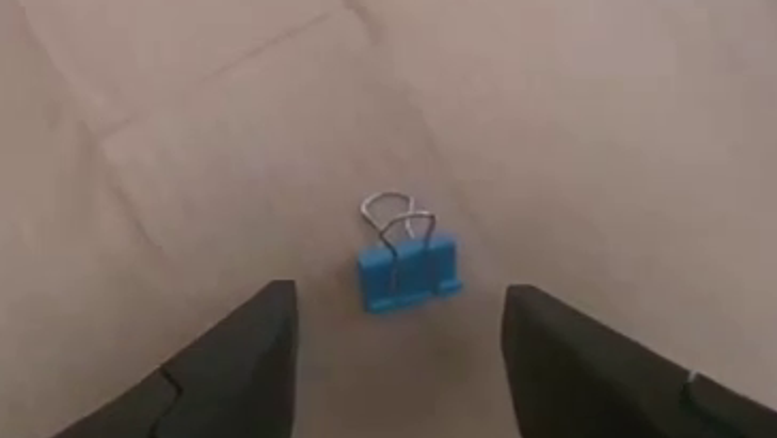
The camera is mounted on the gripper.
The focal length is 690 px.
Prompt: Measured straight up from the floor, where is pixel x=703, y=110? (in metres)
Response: 0.000

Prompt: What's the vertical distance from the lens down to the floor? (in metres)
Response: 0.109

